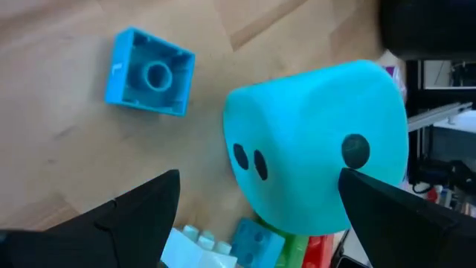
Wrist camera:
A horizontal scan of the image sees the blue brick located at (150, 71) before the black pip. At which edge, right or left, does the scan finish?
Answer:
right
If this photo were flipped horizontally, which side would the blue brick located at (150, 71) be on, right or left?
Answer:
right
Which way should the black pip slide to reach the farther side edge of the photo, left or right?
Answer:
left
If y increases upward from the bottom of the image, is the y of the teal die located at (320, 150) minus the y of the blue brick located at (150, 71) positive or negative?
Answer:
negative
